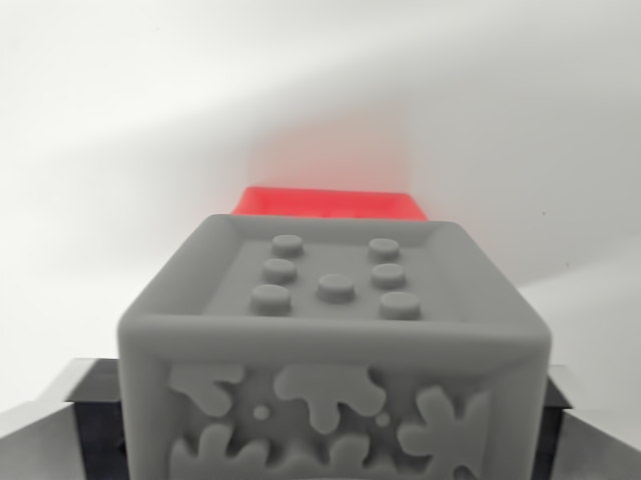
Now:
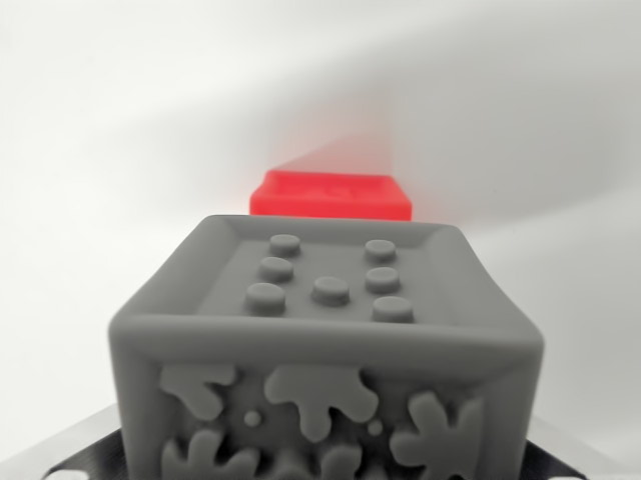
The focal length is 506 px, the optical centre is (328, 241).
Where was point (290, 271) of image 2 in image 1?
moved
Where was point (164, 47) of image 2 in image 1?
[111, 26]
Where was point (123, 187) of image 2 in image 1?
[64, 209]
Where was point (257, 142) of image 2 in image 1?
[236, 151]
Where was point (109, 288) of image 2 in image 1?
[51, 335]
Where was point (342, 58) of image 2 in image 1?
[346, 41]
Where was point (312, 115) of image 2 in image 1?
[308, 116]
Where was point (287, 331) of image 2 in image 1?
moved
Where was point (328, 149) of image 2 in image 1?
[327, 160]
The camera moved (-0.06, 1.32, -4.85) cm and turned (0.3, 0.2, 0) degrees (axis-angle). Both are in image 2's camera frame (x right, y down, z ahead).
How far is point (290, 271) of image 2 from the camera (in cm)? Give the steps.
Same point in image 1: it moved, so can't triangulate
Depth ≈ 8.4 cm
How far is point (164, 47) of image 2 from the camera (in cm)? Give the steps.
Same point in image 1: (111, 26)
Lens distortion: small
Without the rotation = (111, 26) rotated by (-0.3, -0.2, 0) degrees = (109, 29)
Parallax in x = 109 − 164 = -55 px
Pixels from centre = 109 − 328 = -219 px
Depth = (focal length × move right − pixels from centre × move ahead) ÷ parallax = (506 × (-0.06) − (-219) × (-4.85)) ÷ (-55) = (-30.36 − 1062.15) ÷ (-55) = -1092.51 ÷ (-55) = 19.9 cm
